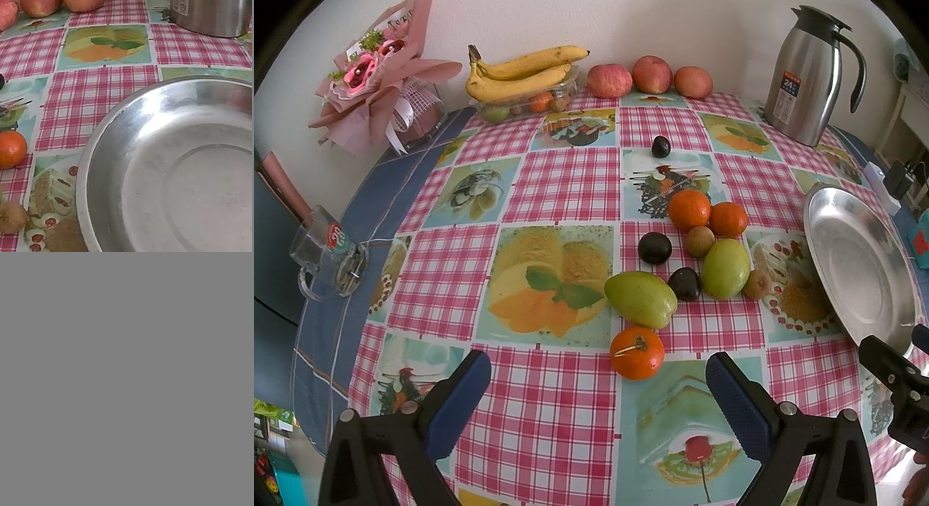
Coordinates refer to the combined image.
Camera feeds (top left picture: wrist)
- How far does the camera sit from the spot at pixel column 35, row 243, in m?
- That's 0.190 metres.
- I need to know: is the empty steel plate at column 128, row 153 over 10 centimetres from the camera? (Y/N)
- Y
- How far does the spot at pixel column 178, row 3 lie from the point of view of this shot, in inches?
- Somewhere near 15.6 inches.
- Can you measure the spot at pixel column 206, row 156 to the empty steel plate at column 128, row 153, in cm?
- It's about 6.8 centimetres.
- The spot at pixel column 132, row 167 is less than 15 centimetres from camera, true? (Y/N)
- N
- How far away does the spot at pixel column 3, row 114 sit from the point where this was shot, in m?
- About 0.297 metres from the camera.
